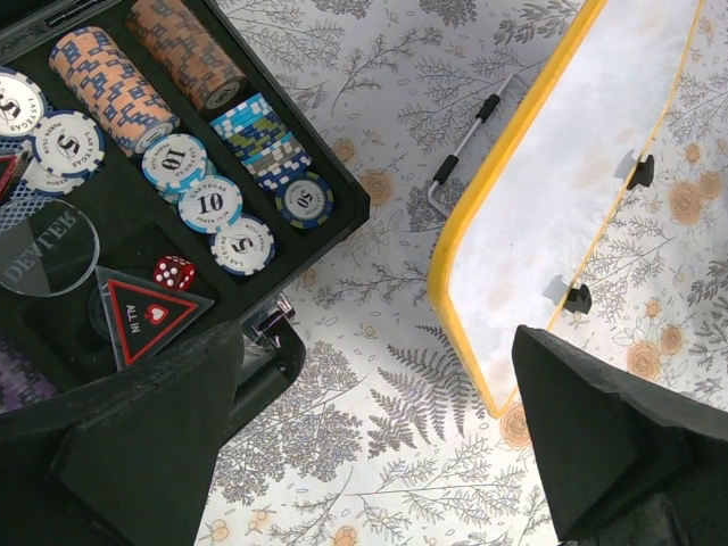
- camera-to-spot at (x=504, y=250) distance: 20.9 cm
- the spot at (x=307, y=220) vs the spot at (x=307, y=74) farther: the spot at (x=307, y=74)
- the spot at (x=465, y=487)/the spot at (x=213, y=217) farther from lens: the spot at (x=465, y=487)
- deeper object, the spot at (x=13, y=249) vs the spot at (x=295, y=443): the spot at (x=295, y=443)
